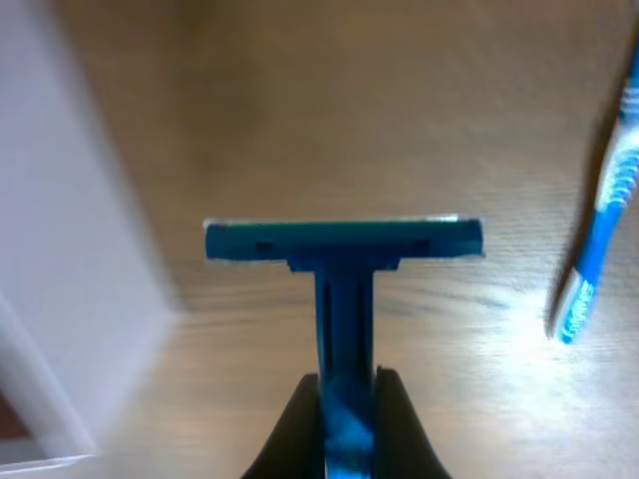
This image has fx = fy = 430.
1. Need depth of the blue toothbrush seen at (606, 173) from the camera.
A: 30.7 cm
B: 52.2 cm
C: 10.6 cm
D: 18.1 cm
D
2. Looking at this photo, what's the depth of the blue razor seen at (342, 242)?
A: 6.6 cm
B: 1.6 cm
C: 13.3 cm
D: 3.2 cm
A
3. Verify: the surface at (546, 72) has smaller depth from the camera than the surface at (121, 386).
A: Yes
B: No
A
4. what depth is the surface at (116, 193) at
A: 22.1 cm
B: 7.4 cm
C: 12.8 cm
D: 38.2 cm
A
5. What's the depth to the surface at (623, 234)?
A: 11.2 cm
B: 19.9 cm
B
